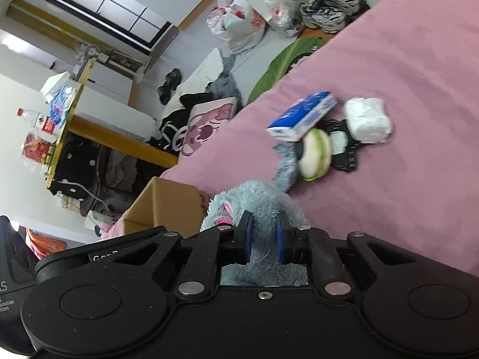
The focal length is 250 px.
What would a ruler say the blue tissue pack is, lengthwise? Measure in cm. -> 7.7 cm
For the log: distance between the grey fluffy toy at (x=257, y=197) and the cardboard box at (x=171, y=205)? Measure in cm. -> 21.0 cm
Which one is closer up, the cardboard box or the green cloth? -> The cardboard box
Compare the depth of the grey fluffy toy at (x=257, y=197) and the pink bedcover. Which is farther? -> The pink bedcover
